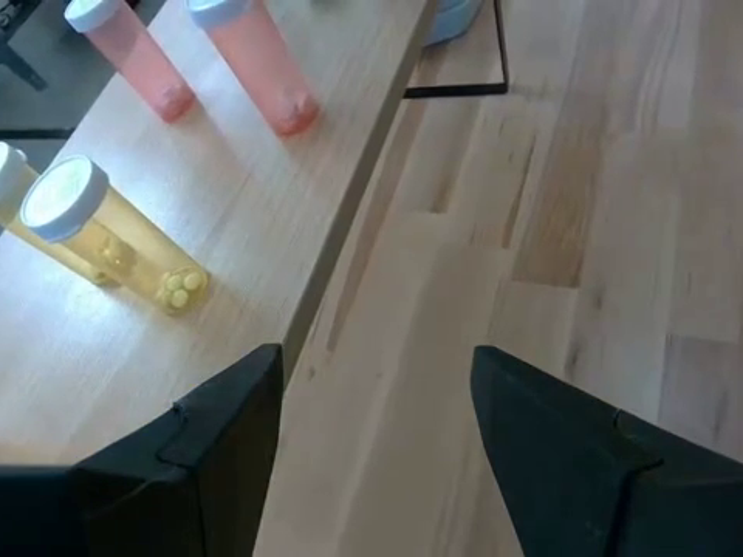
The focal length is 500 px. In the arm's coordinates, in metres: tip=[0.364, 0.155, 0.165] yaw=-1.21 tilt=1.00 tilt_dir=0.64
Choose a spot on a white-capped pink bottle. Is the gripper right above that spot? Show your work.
White-capped pink bottle: at (171, 98)
Spot straight below the gripper: (501, 505)
Gap right in the picture ≈ -0.108 m
Gap up in the picture ≈ 0.169 m
Picture right, in the arm's axes = (cos(yaw), sin(yaw)) = (cos(-1.21), sin(-1.21)) = (0.353, -0.936)
Picture up, in the arm's axes = (-sin(yaw), cos(yaw)) = (0.936, 0.353)
Move = gap right * picture right + gap up * picture up = -0.108 * (0.353, -0.936) + 0.169 * (0.936, 0.353) = (0.120, 0.161) m
New position = tip + move = (0.364, 0.155) + (0.120, 0.161) = (0.484, 0.316) m
Distance to move = sqrt(0.120^2 + 0.161^2) = 0.201 m
Lined up (within 0.02 m)? 0.201 >= 0.02, so no
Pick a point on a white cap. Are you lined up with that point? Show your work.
White cap: at (64, 200)
Spot straight below the gripper: (501, 505)
Gap right in the picture ≈ -0.081 m
Gap up in the picture ≈ 0.052 m
Picture right, in the arm's axes = (cos(yaw), sin(yaw)) = (cos(-1.21), sin(-1.21)) = (0.353, -0.936)
Picture up, in the arm's axes = (-sin(yaw), cos(yaw)) = (0.936, 0.353)
Move = gap right * picture right + gap up * picture up = -0.081 * (0.353, -0.936) + 0.052 * (0.936, 0.353) = (0.020, 0.094) m
New position = tip + move = (0.364, 0.155) + (0.020, 0.094) = (0.384, 0.249) m
Distance to move = sqrt(0.020^2 + 0.094^2) = 0.096 m
Lined up (within 0.02 m)? 0.096 >= 0.02, so no
